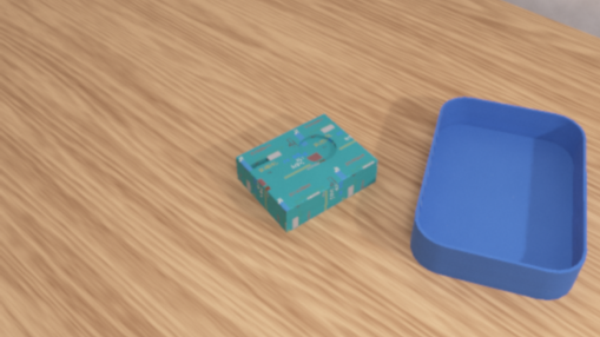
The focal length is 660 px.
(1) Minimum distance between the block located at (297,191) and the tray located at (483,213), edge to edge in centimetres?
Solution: 5.0
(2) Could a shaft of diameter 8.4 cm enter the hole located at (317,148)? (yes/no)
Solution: No.
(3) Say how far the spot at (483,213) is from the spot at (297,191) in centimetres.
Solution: 19.5
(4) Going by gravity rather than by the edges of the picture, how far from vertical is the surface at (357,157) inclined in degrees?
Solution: 90
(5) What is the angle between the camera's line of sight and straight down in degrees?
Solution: 44
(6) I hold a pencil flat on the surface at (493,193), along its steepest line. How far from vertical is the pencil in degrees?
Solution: 90
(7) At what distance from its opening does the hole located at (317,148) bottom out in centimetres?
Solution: 0.5
